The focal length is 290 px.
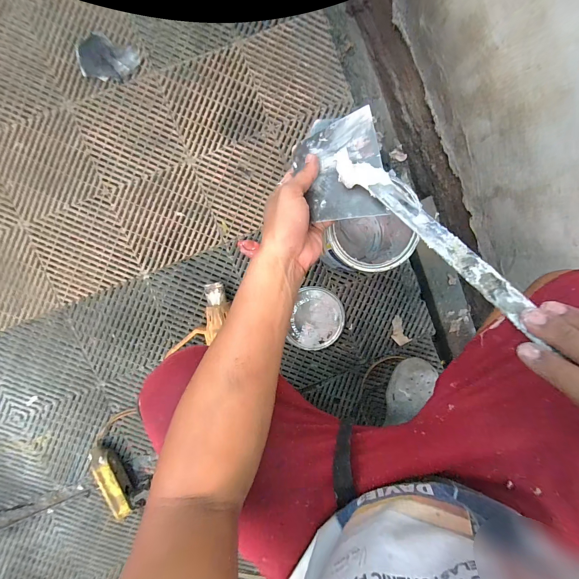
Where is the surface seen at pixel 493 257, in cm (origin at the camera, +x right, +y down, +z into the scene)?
(48.4, -7.7, 67.8)

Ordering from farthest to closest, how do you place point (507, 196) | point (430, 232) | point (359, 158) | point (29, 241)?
point (29, 241) > point (507, 196) > point (359, 158) > point (430, 232)

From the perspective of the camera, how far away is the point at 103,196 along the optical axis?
2.128ft

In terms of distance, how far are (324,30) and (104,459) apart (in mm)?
1091

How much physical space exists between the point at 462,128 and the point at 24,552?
142.6 centimetres

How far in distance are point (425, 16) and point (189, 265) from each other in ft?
2.41

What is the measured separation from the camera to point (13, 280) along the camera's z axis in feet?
2.16

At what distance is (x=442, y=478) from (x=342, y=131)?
45.1cm

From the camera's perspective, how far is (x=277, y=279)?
29.8 cm

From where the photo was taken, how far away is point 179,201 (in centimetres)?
66.6

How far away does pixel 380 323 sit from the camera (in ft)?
2.36

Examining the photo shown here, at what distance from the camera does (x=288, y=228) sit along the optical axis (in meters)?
0.29

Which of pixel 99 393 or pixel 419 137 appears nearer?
pixel 99 393

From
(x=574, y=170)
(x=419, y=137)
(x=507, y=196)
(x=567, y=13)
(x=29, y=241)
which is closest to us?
(x=567, y=13)

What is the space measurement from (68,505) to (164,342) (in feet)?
1.52

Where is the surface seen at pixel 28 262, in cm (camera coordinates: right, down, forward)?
(-60.1, -6.2, 65.8)

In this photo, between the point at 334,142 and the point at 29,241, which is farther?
the point at 29,241

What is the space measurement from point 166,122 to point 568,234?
0.83 m

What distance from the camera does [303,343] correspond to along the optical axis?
706 mm

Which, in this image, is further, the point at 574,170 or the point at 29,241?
the point at 29,241

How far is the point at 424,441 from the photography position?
1.229 ft

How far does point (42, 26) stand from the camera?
607 millimetres

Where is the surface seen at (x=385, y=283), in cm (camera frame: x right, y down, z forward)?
(23.7, -1.5, 71.0)
